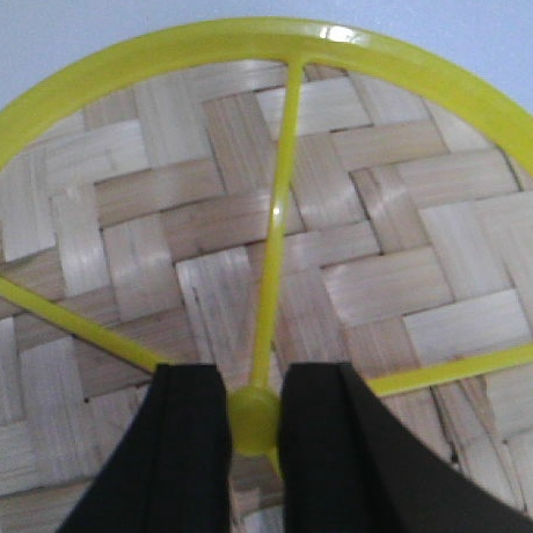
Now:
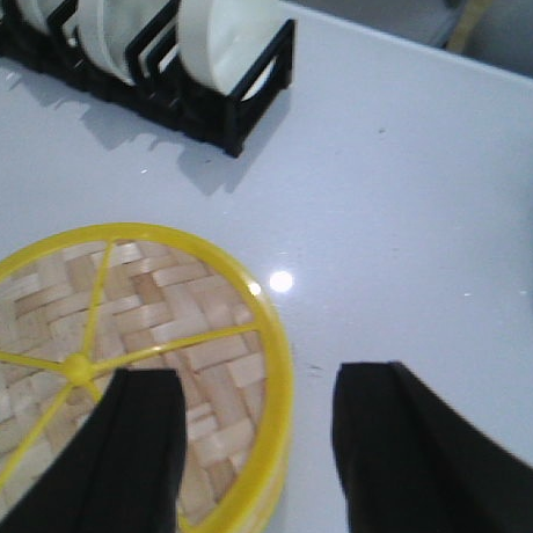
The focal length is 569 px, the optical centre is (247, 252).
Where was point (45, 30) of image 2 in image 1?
out of view
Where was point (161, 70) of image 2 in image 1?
out of view
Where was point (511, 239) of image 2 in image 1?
out of view
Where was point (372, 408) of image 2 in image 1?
on the gripper
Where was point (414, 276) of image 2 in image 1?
out of view
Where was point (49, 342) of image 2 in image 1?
[175, 309]
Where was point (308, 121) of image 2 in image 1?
out of view
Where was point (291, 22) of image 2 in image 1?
out of view
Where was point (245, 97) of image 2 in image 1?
out of view
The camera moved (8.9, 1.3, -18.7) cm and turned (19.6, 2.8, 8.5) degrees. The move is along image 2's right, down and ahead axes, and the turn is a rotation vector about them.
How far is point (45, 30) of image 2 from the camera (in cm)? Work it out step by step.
Same point in image 1: out of view, so can't triangulate
Depth by eye ≈ 59.6 cm
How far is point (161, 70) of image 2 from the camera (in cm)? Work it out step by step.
Same point in image 1: out of view, so can't triangulate
Depth by eye ≈ 60.4 cm
